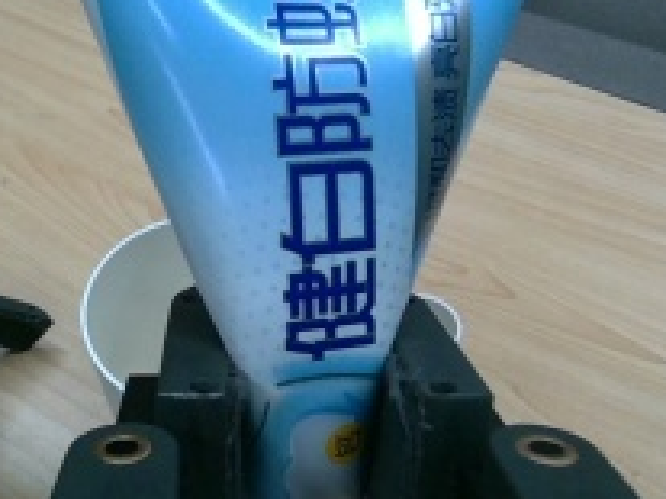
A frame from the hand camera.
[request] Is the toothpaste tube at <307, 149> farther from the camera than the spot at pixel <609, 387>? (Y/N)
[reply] N
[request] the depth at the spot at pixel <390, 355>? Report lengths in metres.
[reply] Roughly 0.085 m from the viewpoint.
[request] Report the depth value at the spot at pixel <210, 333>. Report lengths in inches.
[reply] Roughly 3.5 in from the viewpoint.
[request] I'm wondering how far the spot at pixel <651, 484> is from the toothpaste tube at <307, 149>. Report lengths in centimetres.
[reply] Best guess: 28.1 cm.
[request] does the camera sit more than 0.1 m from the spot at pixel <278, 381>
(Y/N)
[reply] N
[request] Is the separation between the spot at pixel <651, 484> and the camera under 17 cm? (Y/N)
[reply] N
